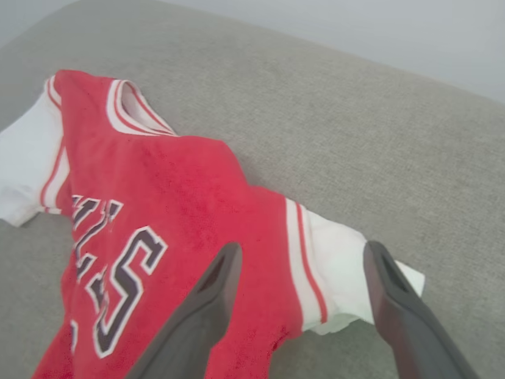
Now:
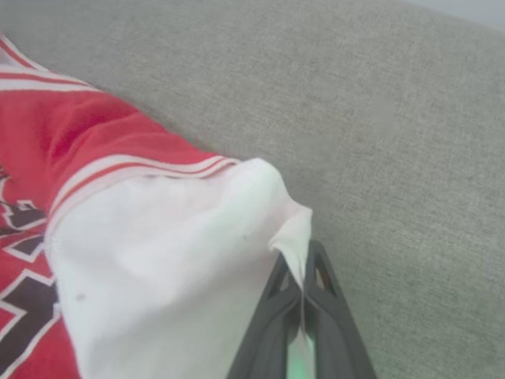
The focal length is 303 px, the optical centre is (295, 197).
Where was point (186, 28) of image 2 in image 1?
[354, 117]
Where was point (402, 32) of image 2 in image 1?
out of view
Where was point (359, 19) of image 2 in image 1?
[490, 123]
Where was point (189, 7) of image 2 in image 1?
[354, 102]
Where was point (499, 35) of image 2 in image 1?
out of view
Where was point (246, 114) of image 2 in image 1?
[409, 189]
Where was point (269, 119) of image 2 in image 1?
[428, 196]
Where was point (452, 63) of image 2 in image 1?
out of view
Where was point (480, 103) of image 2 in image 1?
out of view
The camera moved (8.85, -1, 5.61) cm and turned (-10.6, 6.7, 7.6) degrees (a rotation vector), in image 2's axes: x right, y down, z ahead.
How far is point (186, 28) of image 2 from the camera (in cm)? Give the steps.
Same point in image 1: (354, 117)
Lens distortion: small
Corrected for the turn = (354, 117) rotated by (10.6, -6.7, -7.6) degrees = (305, 50)
Shift in x = 305 - 186 = 119 px
Pixels from centre = 305 - 295 = 10 px
Depth = (focal length · move right - pixels from centre · move ahead) / shift = (303 · 8.85 - 10 · 5.61) / 119 = (2681.55 - 56.1) / 119 = 2625.45 / 119 = 22.1 cm
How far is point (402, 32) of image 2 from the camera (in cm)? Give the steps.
Same point in image 1: out of view, so can't triangulate
Depth by eye ≈ 22.2 cm
